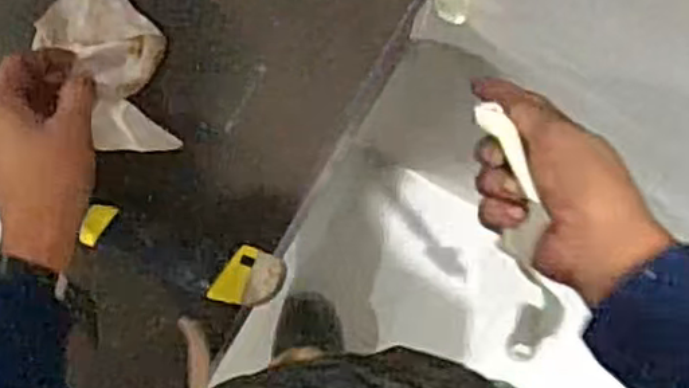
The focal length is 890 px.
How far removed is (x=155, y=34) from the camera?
2.055 feet

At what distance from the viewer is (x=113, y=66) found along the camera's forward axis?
2.050ft

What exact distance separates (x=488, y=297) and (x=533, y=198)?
0.873m

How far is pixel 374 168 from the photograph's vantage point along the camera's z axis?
1427mm

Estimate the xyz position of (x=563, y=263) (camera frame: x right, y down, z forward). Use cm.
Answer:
(11.9, 3.9, 52.3)

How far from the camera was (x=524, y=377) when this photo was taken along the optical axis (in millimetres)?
1380

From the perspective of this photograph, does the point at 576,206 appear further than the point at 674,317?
Yes

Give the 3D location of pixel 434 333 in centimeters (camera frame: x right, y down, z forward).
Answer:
(13.6, 21.9, 142.8)

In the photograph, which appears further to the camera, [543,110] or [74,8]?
[74,8]

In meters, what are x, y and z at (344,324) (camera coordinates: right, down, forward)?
(-0.003, 0.212, 1.456)

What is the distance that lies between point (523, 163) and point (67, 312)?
0.280 m

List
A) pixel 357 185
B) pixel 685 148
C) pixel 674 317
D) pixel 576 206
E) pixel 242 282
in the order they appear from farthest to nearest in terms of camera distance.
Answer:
pixel 357 185 → pixel 685 148 → pixel 242 282 → pixel 576 206 → pixel 674 317

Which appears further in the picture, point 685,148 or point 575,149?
point 685,148

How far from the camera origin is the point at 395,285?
1442 millimetres

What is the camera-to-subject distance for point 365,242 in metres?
1.446

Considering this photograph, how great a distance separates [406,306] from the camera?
56.69 inches

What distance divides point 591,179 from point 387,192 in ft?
2.967

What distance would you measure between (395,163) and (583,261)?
908 mm

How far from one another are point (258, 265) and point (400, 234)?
2.811ft

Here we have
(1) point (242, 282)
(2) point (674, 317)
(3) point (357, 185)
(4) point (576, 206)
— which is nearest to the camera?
(2) point (674, 317)

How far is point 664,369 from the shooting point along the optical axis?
46.6 centimetres

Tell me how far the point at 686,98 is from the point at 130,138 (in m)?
0.368

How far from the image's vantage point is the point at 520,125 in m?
0.560
